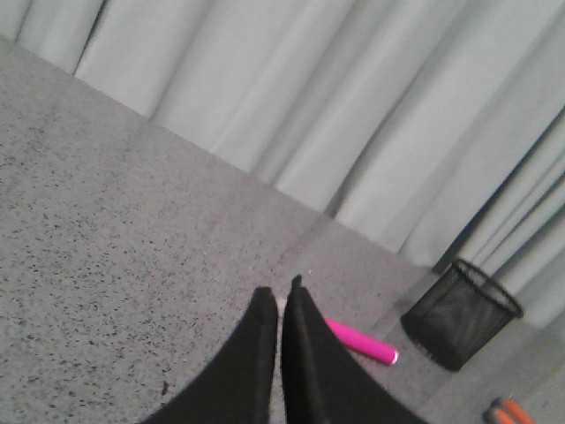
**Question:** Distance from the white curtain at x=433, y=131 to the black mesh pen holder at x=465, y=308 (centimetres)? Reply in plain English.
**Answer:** distance from the black mesh pen holder at x=465, y=308 to the white curtain at x=433, y=131 is roughly 27.2 cm

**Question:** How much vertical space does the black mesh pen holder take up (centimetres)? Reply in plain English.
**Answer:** The black mesh pen holder stands 9.6 cm high.

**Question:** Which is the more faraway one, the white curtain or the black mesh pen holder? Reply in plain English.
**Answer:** Of the white curtain and the black mesh pen holder, the camera is farther from the white curtain.

